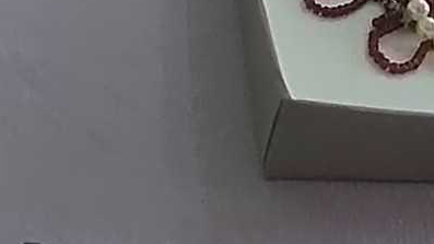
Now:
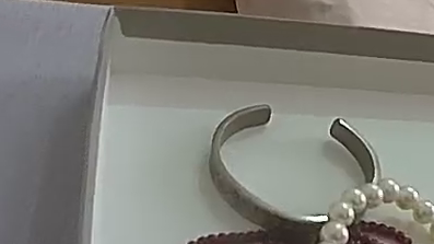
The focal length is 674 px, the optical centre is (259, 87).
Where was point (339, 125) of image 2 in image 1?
out of view
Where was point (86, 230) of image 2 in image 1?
out of view
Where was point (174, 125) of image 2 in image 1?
out of view
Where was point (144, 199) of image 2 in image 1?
out of view
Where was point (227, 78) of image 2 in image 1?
out of view
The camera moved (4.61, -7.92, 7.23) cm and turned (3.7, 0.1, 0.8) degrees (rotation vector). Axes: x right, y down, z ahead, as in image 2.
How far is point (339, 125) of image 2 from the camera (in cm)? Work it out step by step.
In image 1: out of view, so can't triangulate
Depth: about 28.1 cm
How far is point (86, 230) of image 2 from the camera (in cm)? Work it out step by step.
In image 1: out of view, so can't triangulate
Depth: about 19.5 cm
